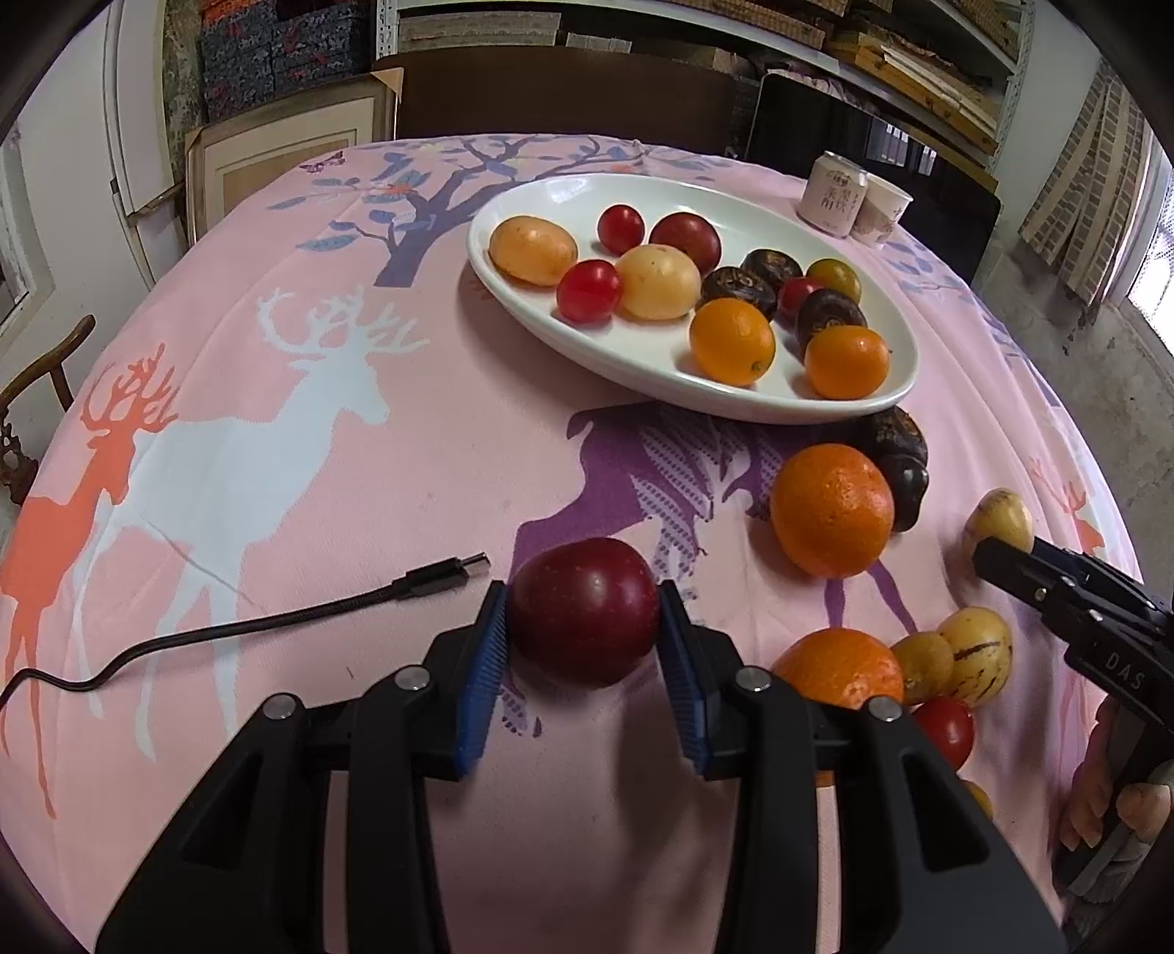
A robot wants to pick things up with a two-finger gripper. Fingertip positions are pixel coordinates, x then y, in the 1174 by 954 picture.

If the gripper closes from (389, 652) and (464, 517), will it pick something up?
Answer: No

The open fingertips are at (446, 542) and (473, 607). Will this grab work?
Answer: Yes

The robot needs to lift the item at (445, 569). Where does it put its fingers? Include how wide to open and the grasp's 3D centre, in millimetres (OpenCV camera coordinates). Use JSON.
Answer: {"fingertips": [[431, 539], [451, 623]], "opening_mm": 28, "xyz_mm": [-42, 28, 127]}

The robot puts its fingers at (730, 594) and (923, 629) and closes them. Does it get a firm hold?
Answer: No

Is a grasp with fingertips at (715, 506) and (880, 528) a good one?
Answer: Yes

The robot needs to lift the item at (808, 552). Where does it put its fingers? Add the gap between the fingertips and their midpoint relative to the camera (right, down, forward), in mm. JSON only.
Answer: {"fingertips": [[700, 517], [897, 568]], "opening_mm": 88, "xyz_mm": [82, 22, 143]}

